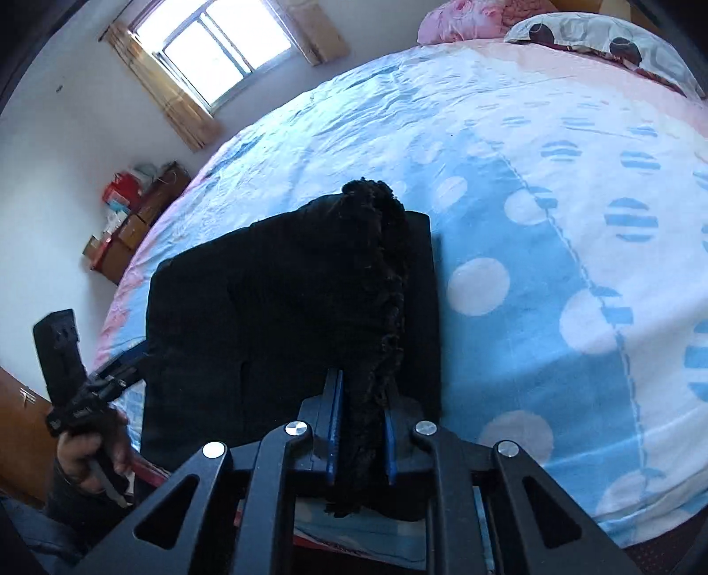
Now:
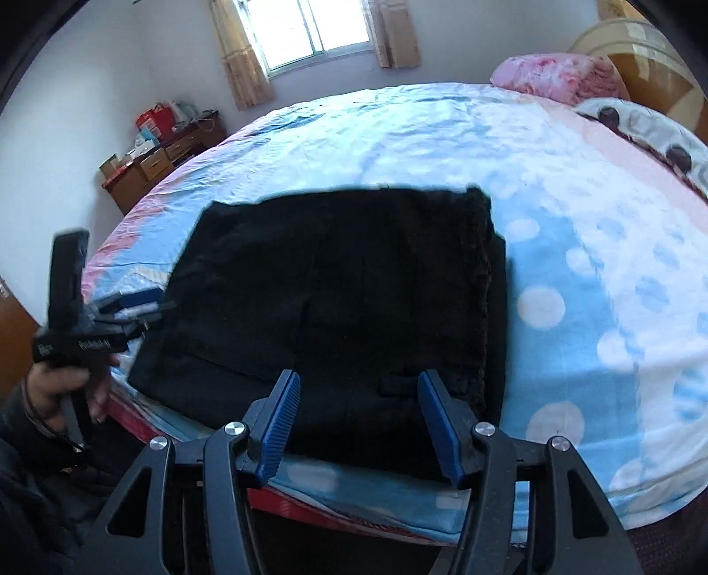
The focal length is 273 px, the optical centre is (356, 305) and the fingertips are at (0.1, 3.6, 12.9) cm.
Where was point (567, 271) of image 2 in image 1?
[508, 227]
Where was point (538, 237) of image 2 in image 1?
[467, 196]
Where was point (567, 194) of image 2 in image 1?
[502, 130]
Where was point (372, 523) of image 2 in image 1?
[351, 549]
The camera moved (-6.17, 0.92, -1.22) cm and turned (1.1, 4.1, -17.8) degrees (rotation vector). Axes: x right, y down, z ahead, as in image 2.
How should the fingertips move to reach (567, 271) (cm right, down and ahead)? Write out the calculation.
Same point in image 1: (508, 227)
Lens distortion: too large to triangulate
Estimated depth ≈ 14.1 cm
Right of the camera ≈ 14.0 cm
Down from the camera ≈ -2.2 cm
Offset = (right, down, depth) - fingertips = (14.0, -2.2, 14.1) - (0.1, 3.6, 12.9) = (13.9, -5.8, 1.2) cm
Would the fingertips close on that exact spot? no
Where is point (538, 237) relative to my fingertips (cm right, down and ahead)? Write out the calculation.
Same point in image 1: (467, 196)
Lens distortion: too large to triangulate
Estimated depth ≈ 16.9 cm
Right of the camera ≈ 13.8 cm
Down from the camera ≈ -5.2 cm
Offset = (right, down, depth) - fingertips = (13.8, -5.2, 16.9) - (0.1, 3.6, 12.9) = (13.7, -8.8, 4.0) cm
Would the fingertips close on that exact spot? no
